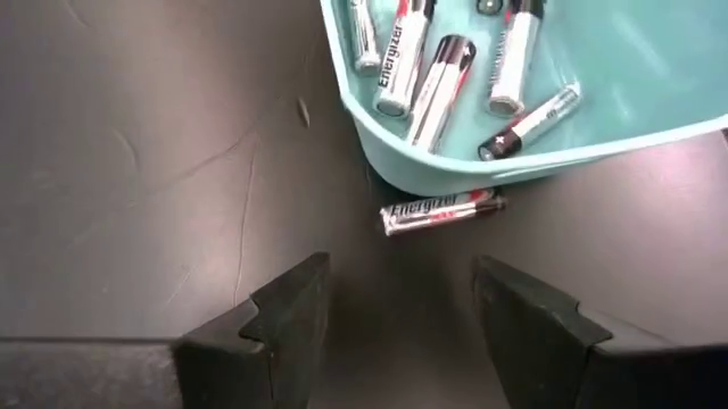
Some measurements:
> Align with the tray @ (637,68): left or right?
right
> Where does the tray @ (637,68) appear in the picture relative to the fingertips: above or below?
above
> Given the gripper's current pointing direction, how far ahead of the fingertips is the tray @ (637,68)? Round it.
4 cm
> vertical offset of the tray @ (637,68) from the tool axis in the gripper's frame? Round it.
6 cm up
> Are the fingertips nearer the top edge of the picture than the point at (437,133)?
no
